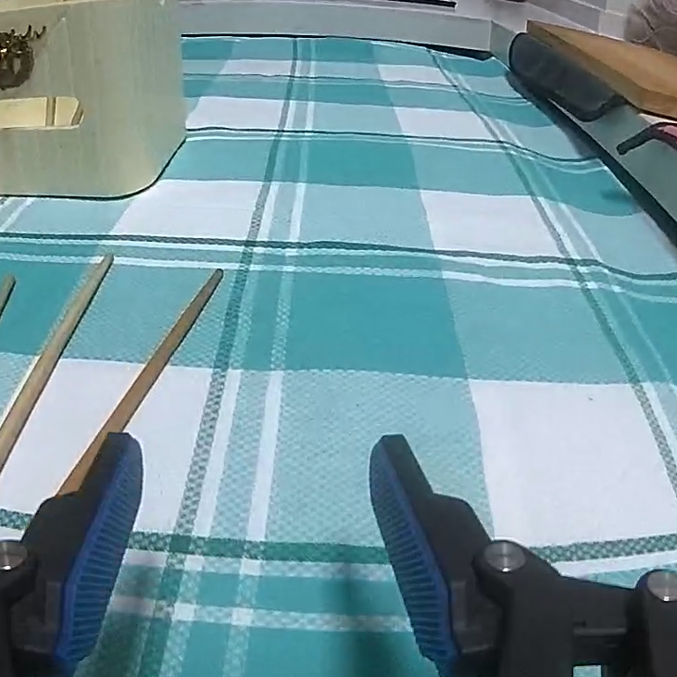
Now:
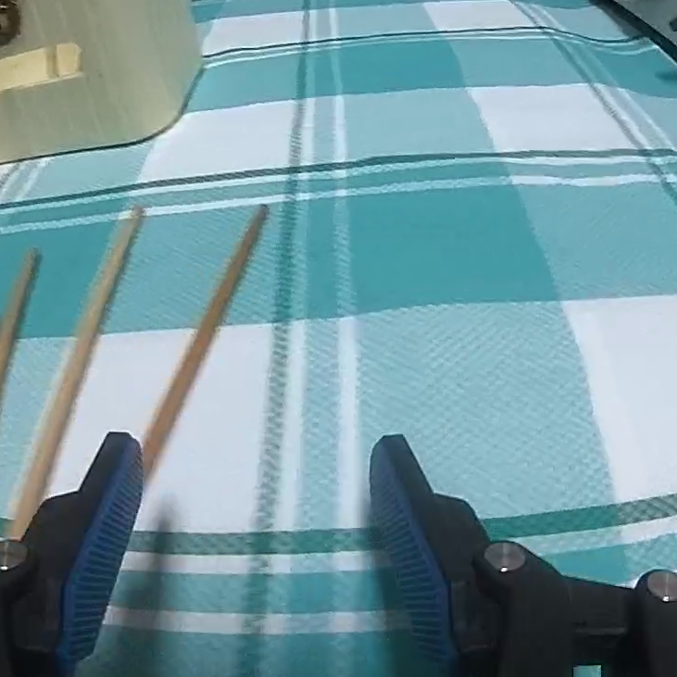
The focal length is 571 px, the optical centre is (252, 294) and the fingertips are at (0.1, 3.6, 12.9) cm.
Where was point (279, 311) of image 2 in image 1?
[220, 359]
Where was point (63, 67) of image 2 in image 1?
[60, 117]
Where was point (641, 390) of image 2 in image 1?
[530, 458]
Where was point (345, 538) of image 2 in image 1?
[252, 548]
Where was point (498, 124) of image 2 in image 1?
[440, 225]
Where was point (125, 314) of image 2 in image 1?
[85, 343]
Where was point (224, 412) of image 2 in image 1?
[161, 435]
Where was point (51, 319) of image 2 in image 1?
[18, 338]
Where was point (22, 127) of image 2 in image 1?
[14, 165]
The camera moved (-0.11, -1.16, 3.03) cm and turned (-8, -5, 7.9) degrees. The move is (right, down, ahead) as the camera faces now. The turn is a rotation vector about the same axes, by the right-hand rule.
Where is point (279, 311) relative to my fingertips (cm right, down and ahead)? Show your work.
Same point in image 1: (220, 359)
Lens distortion: small
With the camera's turn undone = (220, 359) rotated by (8, 5, -7.9) degrees = (274, 280)
Disparity in y = 280 − 311 = -31 px
Pixels from centre = 280 − 294 = -14 px
Depth = (focal length × move down − pixels from centre × move ahead) / disparity = (571 × (-1.16) − (-14) × 3.03) / (-31) = (-662.36 − (-42.42)) / (-31) = -619.94 / (-31) = 20.0 cm
Right of the camera = (x − centre x) × depth / focal length = (279 − 252) × 20.0 / 571 = 0.9 cm
Down from the camera = (y − centre y) × depth / focal length = (311 − 294) × 20.0 / 571 = 0.6 cm
Offset = (right, down, depth) − fingertips = (0.9, 0.6, 20.0) − (0.1, 3.6, 12.9) = (0.8, -3.0, 7.1) cm
If I closed now, would that point be between the fingertips? no
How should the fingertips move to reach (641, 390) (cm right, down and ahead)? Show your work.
Same point in image 1: (530, 458)
Lens distortion: significant, but it mostly cancels in the depth
With the camera's turn undone = (530, 458) rotated by (8, 5, -7.9) degrees = (601, 337)
Disparity in y = 337 − 390 = -53 px
Pixels from centre = 337 − 294 = 43 px
Depth = (focal length × move down − pixels from centre × move ahead) / disparity = (571 × (-1.16) − 43 × 3.03) / (-53) = (-662.36 − 130.29) / (-53) = -792.65 / (-53) = 15.0 cm
Right of the camera ≈ 12.5 cm
Down from the camera ≈ 3.0 cm
Offset = (right, down, depth) − fingertips = (12.5, 3.0, 15.0) − (0.1, 3.6, 12.9) = (12.4, -0.6, 2.1) cm
If I closed now, would that point be between the fingertips? no
